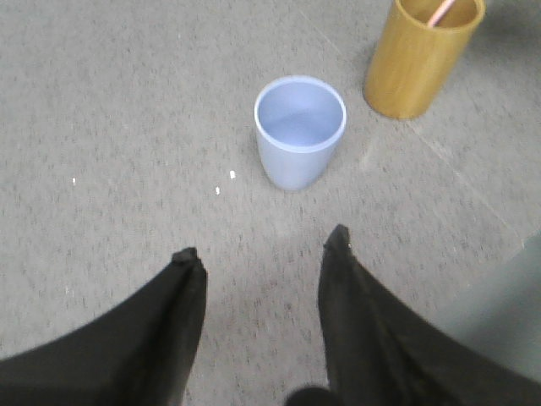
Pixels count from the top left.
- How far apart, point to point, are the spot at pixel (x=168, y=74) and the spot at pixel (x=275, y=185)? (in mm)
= 197
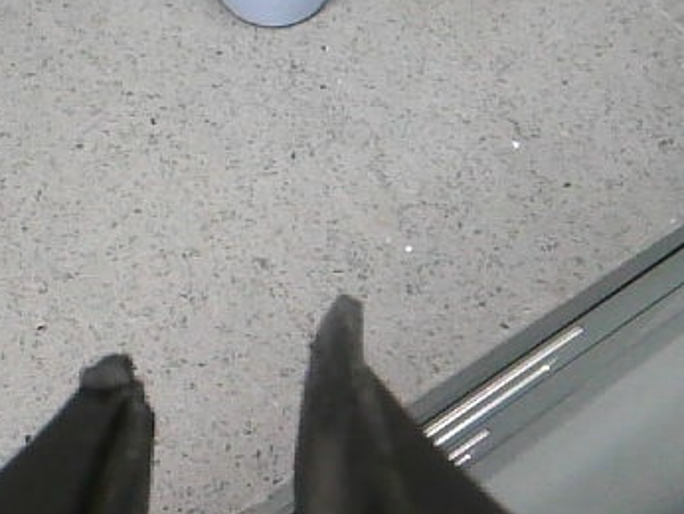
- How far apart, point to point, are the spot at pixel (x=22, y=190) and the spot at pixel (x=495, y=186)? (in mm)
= 196
